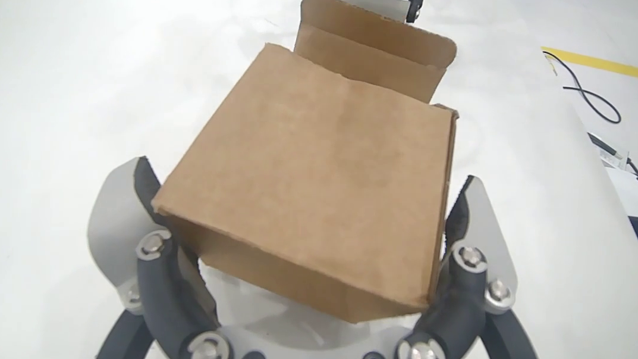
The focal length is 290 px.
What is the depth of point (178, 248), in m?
0.080
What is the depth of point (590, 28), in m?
1.611
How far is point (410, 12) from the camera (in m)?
0.140
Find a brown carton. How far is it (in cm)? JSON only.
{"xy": [310, 189], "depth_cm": 8.9}
